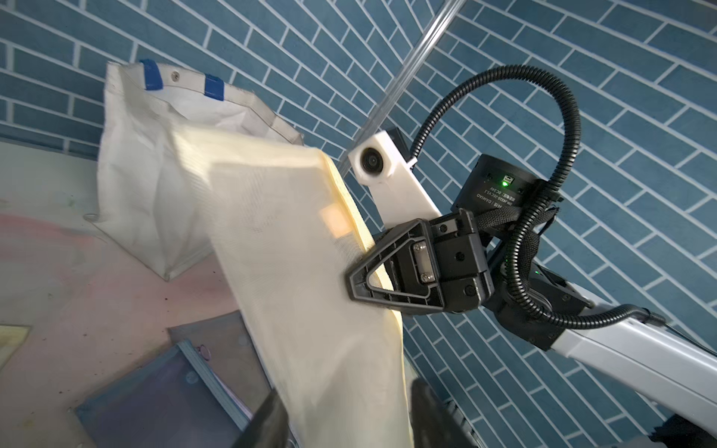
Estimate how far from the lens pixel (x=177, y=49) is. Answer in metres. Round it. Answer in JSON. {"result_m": 0.45}
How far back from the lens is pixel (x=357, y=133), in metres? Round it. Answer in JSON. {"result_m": 0.82}
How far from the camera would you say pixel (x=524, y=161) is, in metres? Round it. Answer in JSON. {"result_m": 0.57}
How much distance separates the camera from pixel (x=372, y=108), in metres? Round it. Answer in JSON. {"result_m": 0.78}
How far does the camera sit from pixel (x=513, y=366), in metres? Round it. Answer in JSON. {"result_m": 0.59}
